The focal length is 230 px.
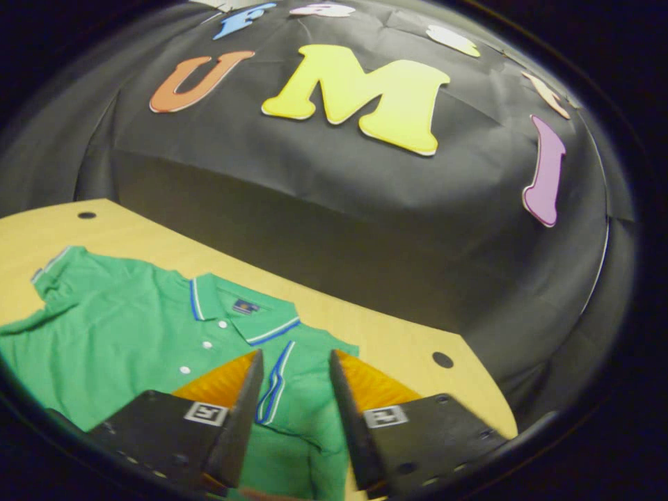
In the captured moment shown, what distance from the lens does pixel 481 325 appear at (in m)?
0.45

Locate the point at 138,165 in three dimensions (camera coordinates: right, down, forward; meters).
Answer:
(-0.504, -0.268, 0.376)

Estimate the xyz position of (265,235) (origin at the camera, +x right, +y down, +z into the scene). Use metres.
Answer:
(-0.133, -0.034, 0.419)

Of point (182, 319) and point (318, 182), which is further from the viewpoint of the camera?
point (318, 182)

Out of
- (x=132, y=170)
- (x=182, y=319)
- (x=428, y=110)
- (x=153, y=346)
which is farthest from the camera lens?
(x=132, y=170)

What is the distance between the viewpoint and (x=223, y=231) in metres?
0.42

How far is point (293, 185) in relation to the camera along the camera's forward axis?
37.9cm

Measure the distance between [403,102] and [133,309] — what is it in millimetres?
594

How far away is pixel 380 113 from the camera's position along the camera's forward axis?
35.0 centimetres

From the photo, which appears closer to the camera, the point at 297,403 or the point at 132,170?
the point at 297,403

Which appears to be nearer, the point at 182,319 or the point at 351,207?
the point at 182,319

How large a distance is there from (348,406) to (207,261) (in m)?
0.41

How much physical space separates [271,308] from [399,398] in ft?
0.88

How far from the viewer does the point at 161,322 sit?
18.2 cm

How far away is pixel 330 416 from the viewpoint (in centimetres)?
15.6

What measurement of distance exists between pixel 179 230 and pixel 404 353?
1.842 feet

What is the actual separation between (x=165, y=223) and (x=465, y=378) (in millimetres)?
771

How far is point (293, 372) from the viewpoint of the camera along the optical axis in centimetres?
20.6

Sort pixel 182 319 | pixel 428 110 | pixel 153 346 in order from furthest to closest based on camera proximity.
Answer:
pixel 428 110
pixel 182 319
pixel 153 346

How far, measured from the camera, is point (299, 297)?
0.40 m

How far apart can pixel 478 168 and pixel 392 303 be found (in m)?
0.37

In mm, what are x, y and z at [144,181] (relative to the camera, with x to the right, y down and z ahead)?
(-475, -210, 391)

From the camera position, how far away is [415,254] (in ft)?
1.33
